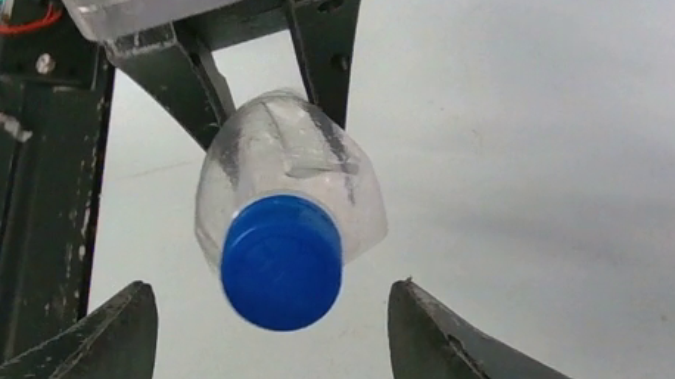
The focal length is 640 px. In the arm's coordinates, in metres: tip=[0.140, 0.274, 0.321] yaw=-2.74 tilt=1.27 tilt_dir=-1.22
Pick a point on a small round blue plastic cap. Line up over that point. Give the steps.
Small round blue plastic cap: pixel (283, 239)
Going straight down, the gripper lands at: (270, 293)
Offset right in the image: about 0.001 m
Offset up in the image: about 0.010 m
Image right, in the arm's axes = (cos(yaw), sin(yaw)) = (cos(-2.74), sin(-2.74)) = (-0.920, -0.391)
Image up, in the arm's axes = (-sin(yaw), cos(yaw)) = (0.391, -0.920)
Move = offset right * image right + offset up * image up = 0.001 * (-0.920, -0.391) + 0.010 * (0.391, -0.920) = (0.003, -0.010) m
Target = tip + move = (0.140, 0.274) + (0.003, -0.010) = (0.143, 0.264) m
Distance to move = sqrt(0.003^2 + (-0.010)^2) = 0.010 m
Lined up already (within 0.02 m)? 0.010 < 0.02, so yes
